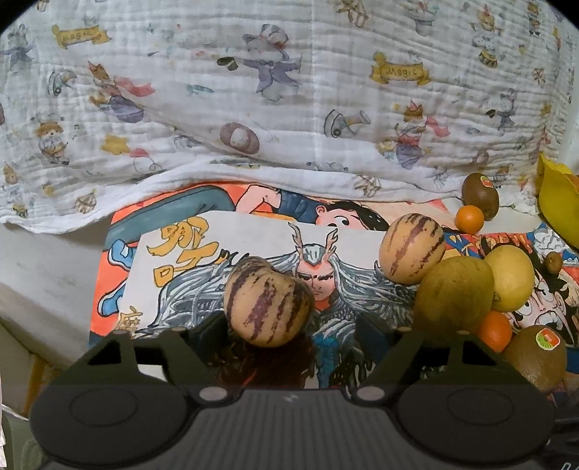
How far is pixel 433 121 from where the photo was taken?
24.4cm

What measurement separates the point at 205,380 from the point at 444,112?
32.5cm

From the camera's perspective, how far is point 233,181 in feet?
0.812

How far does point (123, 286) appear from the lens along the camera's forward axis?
166 mm

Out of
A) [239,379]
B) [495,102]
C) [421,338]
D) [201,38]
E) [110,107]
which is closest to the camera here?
[421,338]

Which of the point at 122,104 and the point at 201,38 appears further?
the point at 122,104

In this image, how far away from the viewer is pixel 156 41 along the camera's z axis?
0.156 m

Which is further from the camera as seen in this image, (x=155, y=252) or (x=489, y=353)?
(x=155, y=252)

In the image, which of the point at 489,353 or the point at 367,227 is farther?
the point at 367,227

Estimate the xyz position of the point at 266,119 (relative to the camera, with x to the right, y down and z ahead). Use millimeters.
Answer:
(-24, -121, 224)

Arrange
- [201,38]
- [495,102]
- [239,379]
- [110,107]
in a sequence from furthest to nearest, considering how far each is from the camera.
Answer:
[495,102], [110,107], [201,38], [239,379]

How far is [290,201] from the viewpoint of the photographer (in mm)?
252

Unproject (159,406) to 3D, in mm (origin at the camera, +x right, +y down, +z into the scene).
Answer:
(-31, 36, 49)

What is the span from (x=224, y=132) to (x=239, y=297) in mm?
167

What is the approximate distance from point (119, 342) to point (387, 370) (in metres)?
0.090

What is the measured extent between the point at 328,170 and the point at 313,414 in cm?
24.1

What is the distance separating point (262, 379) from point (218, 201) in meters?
0.160

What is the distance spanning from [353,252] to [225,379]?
0.147m

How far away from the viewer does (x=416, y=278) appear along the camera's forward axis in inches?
7.13

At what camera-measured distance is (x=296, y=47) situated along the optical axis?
0.182 meters

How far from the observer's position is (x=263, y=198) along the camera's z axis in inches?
9.69

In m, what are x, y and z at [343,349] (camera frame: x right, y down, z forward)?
(0.032, 0.062, 0.159)

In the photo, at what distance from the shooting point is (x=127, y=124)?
20.7 centimetres
